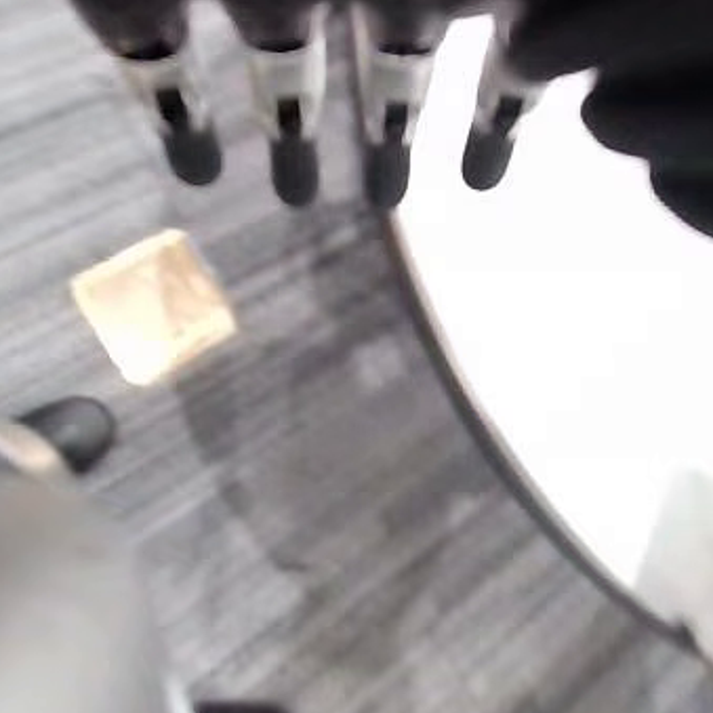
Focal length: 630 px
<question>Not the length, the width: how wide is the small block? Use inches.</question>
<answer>4.7 in.</answer>
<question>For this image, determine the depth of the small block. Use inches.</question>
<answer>22.8 in.</answer>
